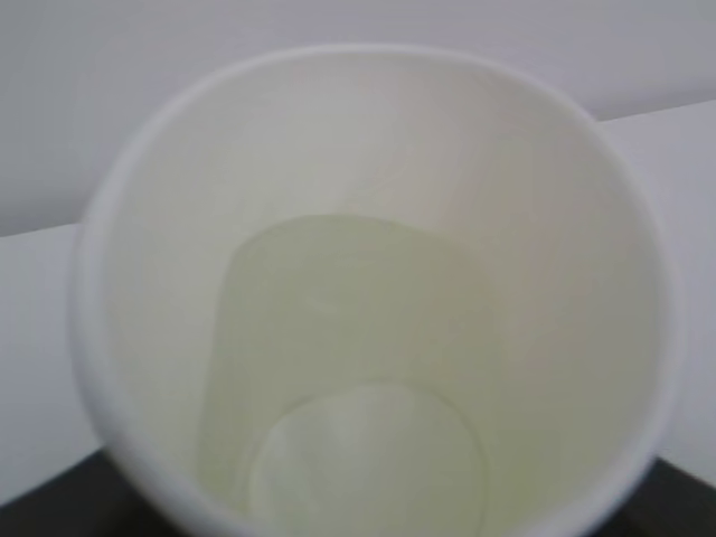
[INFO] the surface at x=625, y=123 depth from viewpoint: 14.5 inches
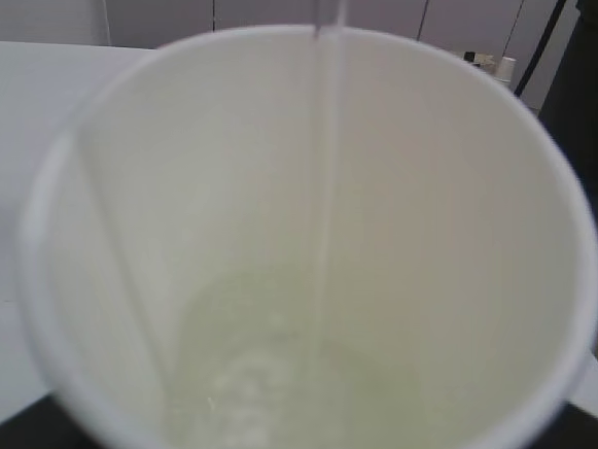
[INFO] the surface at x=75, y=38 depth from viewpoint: 59.5 inches
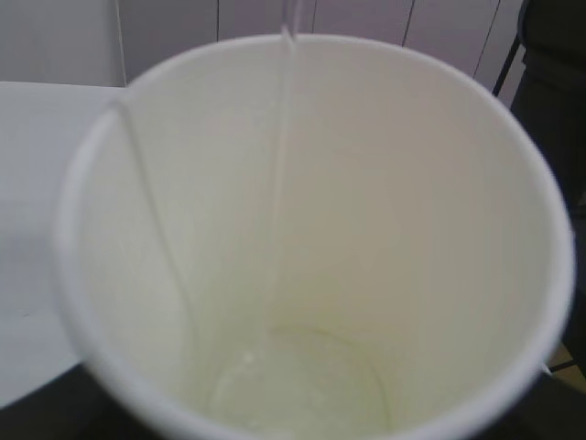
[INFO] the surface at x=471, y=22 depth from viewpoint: 43.5 inches
